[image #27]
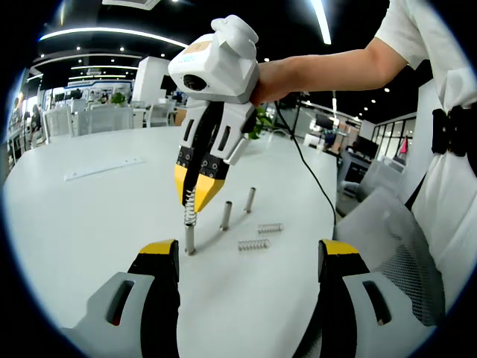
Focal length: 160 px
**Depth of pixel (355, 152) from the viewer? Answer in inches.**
111.1 in

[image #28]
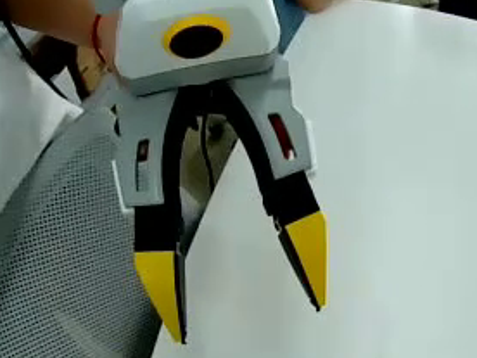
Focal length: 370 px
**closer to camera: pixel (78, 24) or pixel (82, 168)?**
pixel (78, 24)

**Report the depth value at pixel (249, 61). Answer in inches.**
6.7 in

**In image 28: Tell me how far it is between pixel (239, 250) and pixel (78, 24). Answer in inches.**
9.4 in

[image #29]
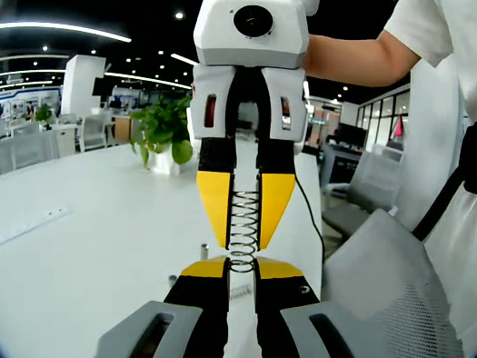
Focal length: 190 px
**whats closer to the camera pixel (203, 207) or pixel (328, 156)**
pixel (203, 207)

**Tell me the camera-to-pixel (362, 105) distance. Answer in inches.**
211.8 in

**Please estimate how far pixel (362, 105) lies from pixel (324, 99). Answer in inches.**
58.1 in

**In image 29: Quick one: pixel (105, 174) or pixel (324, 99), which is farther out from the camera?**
pixel (324, 99)

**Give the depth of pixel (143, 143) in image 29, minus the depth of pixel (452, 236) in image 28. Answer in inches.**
14.2 in

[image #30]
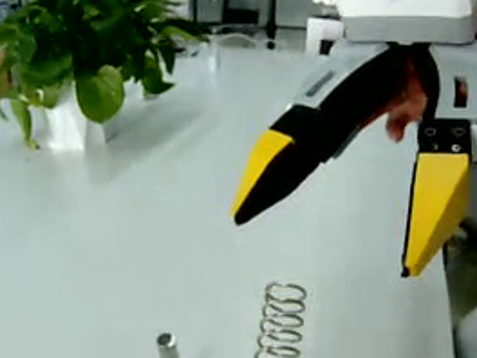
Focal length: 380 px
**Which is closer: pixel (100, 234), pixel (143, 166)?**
pixel (100, 234)

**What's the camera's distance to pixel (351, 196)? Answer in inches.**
19.4 in

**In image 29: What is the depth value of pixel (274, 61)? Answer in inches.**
4.5 in

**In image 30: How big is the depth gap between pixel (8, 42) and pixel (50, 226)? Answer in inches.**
5.3 in

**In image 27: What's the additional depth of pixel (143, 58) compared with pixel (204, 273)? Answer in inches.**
132.4 in

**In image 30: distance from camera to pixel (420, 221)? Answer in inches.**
5.5 in

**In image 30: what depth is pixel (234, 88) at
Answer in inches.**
39.3 in

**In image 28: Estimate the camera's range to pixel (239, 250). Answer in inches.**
13.3 in

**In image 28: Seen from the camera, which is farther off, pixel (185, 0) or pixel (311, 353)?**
pixel (311, 353)

